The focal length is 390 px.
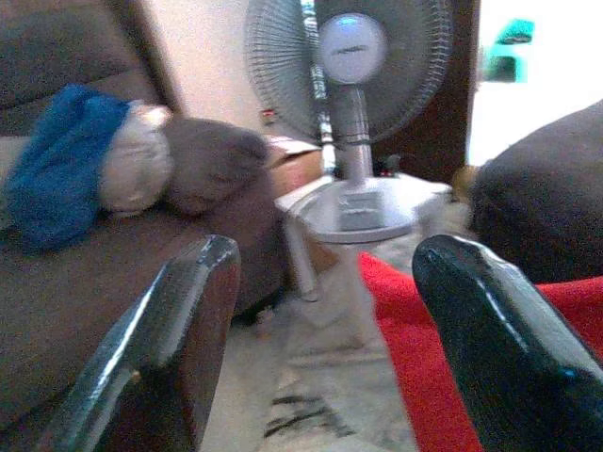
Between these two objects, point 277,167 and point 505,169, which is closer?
point 505,169

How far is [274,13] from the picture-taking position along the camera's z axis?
0.658 m

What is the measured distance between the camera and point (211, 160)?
0.892 m

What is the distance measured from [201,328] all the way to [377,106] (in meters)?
0.711

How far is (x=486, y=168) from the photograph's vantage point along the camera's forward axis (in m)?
0.599

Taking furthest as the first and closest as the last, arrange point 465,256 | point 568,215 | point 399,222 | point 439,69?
point 399,222 → point 439,69 → point 568,215 → point 465,256

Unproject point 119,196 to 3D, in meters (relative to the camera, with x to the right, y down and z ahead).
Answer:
(-0.434, -0.070, 0.903)

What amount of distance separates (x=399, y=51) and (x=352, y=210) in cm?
33.7

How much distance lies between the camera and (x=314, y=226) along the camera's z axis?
2.853 feet

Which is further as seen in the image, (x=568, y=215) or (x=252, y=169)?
(x=252, y=169)

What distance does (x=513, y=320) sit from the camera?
2.47 inches

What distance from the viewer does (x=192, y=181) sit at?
0.881 metres

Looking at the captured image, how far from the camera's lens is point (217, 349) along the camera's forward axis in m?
0.080

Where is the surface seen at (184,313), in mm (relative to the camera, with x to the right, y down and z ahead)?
(-20, 15, 64)

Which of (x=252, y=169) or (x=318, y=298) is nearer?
(x=252, y=169)

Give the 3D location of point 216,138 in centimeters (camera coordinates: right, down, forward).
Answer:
(-20.9, -21.4, 93.4)

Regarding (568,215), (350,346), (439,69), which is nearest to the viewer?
(568,215)

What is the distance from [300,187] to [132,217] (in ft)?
1.575

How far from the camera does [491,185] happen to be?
1.917 ft

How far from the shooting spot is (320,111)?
71.8cm

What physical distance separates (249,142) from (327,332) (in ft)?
1.851

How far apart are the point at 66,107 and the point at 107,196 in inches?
8.94

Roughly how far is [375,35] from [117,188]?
66.4 cm
